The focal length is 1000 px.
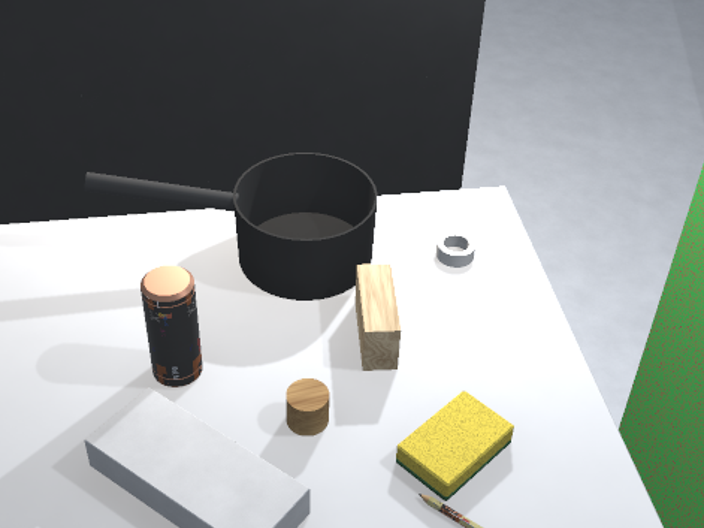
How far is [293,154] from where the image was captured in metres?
1.246

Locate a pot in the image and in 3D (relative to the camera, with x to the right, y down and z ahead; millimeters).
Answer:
(289, 211), at (-81, -68, 1300)

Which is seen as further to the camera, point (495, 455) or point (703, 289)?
point (703, 289)

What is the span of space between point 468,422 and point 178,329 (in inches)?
12.18

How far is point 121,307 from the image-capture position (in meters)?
1.170

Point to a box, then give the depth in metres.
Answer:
[199, 480], 0.942 metres

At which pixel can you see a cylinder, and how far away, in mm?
(307, 407), 1014 mm

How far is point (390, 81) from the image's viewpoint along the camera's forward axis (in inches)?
58.42

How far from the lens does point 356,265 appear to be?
3.892ft

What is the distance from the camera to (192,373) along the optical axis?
1073 millimetres

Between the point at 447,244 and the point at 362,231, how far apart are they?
0.505 ft

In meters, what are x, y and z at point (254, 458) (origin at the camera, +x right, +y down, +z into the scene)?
(-0.093, 0.186, 0.963)

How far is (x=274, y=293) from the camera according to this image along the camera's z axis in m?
1.190

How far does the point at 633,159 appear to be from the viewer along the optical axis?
2620mm

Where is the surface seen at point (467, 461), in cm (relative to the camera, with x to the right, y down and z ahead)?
(11.3, 19.4, 98.4)

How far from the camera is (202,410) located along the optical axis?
105.8 cm

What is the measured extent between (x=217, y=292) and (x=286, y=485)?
321mm

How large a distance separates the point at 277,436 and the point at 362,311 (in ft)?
0.530
